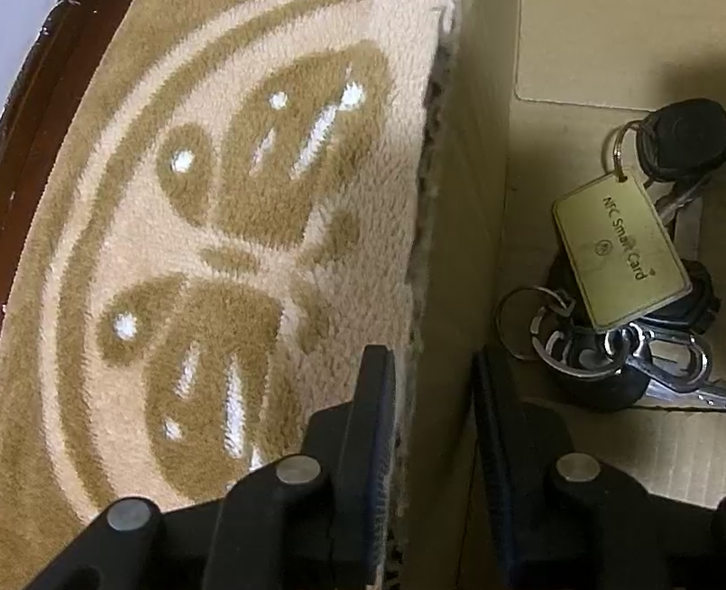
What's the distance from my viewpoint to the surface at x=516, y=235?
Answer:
6.8 inches.
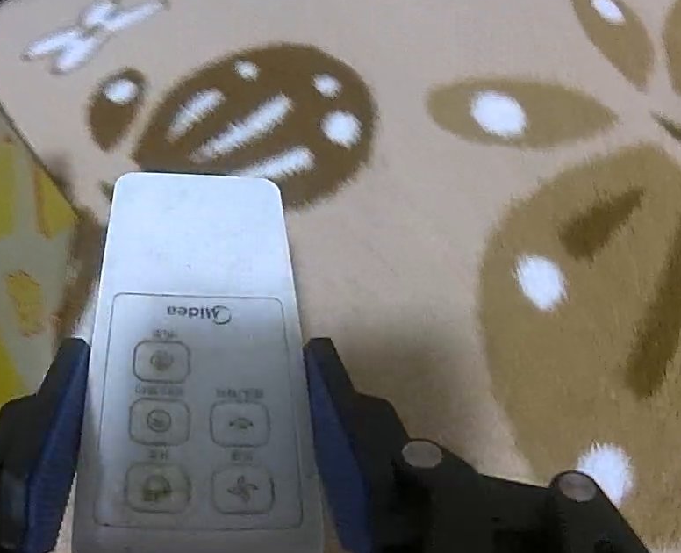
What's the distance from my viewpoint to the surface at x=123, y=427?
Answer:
3.9 inches.
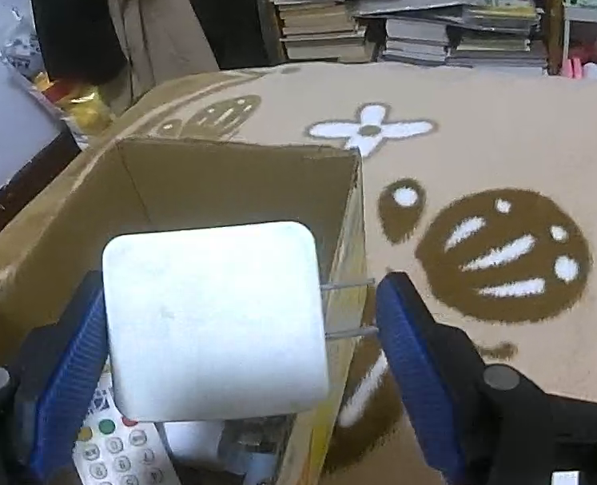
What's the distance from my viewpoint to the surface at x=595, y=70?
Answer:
38.8 inches.
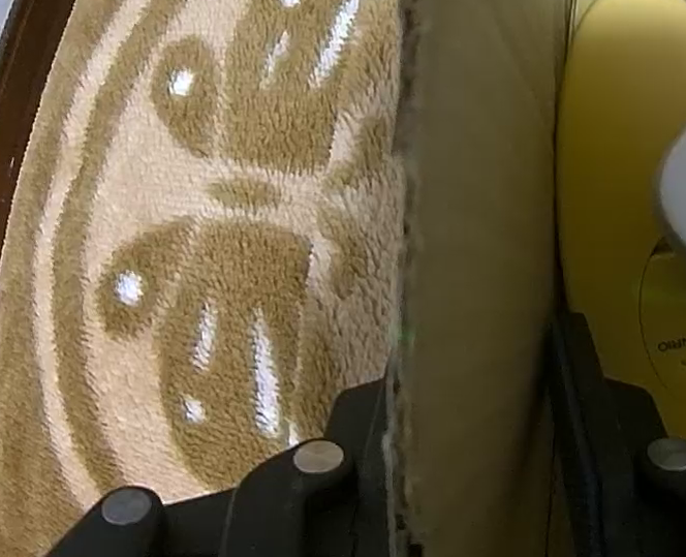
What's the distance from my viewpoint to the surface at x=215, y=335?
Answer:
8.3 inches.
